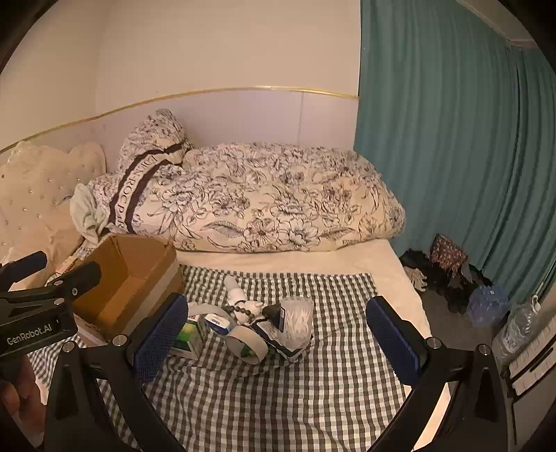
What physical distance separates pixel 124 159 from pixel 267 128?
31.99 inches

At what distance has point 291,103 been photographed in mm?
1081

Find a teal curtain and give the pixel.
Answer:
(452, 138)

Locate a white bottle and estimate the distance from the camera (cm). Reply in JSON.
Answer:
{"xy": [235, 287], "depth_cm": 51.4}

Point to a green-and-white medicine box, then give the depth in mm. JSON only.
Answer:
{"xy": [189, 336], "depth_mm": 333}

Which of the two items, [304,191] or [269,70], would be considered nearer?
[304,191]

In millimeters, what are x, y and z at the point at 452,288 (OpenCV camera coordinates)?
(1392, 437, 1245)

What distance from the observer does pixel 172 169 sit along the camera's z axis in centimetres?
71.5

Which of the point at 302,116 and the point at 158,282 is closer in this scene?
the point at 158,282

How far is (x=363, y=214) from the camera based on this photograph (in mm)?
696

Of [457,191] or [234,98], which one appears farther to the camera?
[457,191]

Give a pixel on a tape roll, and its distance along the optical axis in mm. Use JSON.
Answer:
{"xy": [247, 342], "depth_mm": 334}

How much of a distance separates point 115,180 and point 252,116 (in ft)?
2.782

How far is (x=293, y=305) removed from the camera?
0.378 metres

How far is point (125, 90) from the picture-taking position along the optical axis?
1.047 m

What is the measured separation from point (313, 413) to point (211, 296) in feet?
1.203

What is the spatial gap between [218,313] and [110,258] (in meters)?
0.360

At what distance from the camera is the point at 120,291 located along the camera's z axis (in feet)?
1.566

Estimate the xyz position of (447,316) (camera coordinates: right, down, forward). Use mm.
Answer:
(1235, 603, 1105)

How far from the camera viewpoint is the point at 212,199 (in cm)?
65.2

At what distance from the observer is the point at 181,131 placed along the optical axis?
0.969 metres
